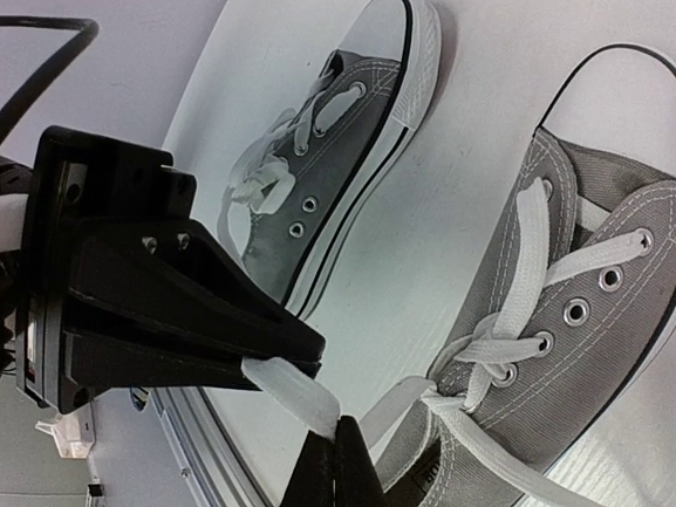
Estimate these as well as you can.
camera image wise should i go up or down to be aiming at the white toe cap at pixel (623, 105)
up
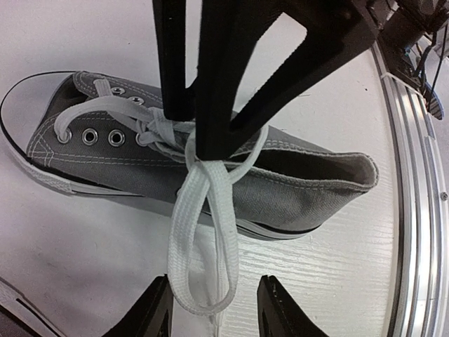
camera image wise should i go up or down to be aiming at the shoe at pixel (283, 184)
up
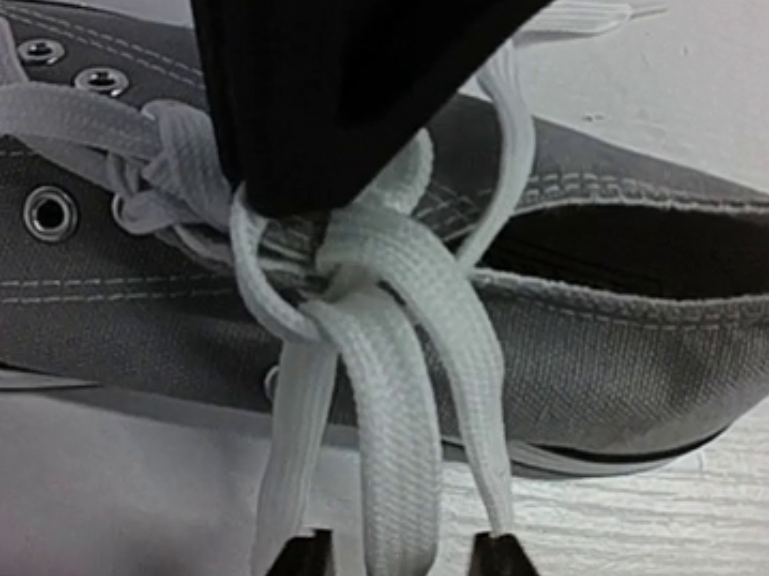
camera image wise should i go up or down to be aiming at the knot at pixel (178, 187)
up
